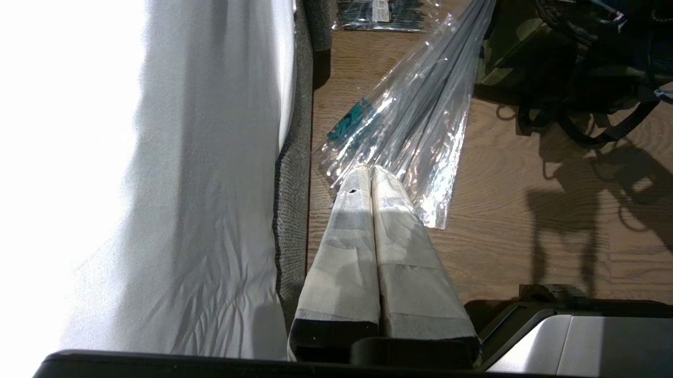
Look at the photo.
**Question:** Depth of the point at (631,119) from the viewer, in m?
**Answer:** 0.628 metres.

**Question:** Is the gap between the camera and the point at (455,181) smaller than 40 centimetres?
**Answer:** No.

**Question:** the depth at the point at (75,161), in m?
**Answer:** 0.132 metres.

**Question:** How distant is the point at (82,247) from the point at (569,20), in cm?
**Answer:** 64.6 centimetres.

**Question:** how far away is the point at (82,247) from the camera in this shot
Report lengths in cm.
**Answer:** 13.2 centimetres.

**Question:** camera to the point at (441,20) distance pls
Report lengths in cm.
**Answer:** 73.7 centimetres.

